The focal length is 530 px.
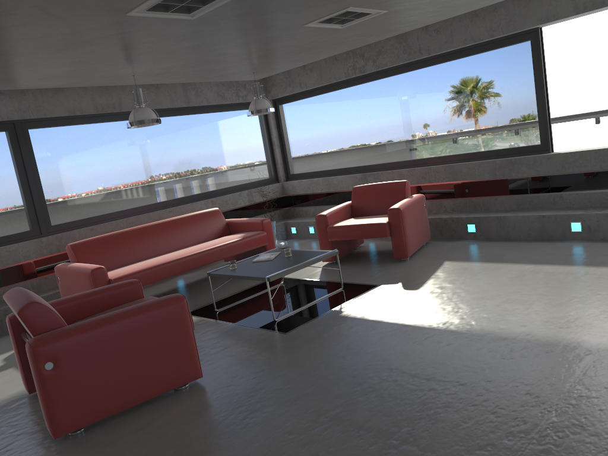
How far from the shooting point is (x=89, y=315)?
14.0 ft

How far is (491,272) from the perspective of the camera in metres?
5.28

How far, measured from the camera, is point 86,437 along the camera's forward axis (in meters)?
3.29

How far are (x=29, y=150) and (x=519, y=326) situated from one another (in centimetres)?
604

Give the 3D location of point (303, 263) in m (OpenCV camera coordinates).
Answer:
(0.00, 0.35, 5.18)

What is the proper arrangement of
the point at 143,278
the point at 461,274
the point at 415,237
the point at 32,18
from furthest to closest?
the point at 415,237
the point at 143,278
the point at 461,274
the point at 32,18

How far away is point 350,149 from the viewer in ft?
28.4

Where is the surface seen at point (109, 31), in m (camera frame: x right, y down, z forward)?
(-1.48, -1.49, 4.00)

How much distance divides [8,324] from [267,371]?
1.99m

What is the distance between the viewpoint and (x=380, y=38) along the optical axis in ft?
20.5

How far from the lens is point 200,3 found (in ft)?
12.3

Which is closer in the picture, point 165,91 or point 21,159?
point 21,159

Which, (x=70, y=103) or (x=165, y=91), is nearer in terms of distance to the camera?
(x=70, y=103)

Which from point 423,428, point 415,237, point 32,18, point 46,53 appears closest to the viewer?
point 423,428

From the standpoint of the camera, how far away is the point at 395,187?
702 cm

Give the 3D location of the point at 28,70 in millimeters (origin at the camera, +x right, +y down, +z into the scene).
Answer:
(-2511, -1438, 4805)

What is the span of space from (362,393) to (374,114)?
5677 millimetres

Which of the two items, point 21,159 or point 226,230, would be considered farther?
point 226,230

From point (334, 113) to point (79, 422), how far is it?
21.4 feet

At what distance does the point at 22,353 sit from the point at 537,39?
629cm

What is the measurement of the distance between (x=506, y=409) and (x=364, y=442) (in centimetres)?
78

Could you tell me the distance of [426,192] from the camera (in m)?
7.63

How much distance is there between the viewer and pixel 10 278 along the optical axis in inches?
253
